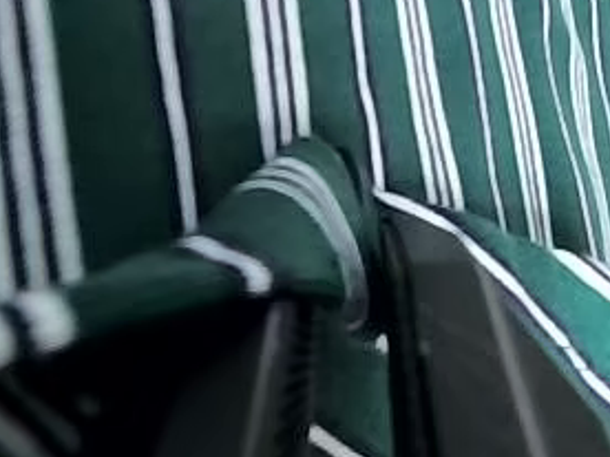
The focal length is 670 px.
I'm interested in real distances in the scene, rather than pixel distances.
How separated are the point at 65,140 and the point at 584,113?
5.93 inches

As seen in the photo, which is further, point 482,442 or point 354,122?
point 354,122

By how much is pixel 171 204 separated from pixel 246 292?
23 mm

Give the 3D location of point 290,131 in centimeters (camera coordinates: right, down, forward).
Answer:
(-0.2, -1.5, 10.5)

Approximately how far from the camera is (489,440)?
5.7cm

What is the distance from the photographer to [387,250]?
0.078m

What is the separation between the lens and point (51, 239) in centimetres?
7.8

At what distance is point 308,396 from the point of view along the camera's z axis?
0.066m

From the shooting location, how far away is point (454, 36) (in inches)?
5.54

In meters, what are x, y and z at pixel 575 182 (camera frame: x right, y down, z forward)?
(0.073, -0.013, 0.182)

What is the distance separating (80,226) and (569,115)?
0.141m

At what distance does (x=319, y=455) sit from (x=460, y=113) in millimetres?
82

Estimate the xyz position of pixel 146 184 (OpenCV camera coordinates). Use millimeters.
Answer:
(-21, -6, 86)

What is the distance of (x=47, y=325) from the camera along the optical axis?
6.5 cm

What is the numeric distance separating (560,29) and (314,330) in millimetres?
136

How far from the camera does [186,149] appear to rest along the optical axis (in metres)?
0.091

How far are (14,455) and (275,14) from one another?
0.071 meters

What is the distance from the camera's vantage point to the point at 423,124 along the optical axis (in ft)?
0.434

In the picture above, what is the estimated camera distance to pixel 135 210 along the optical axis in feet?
0.281
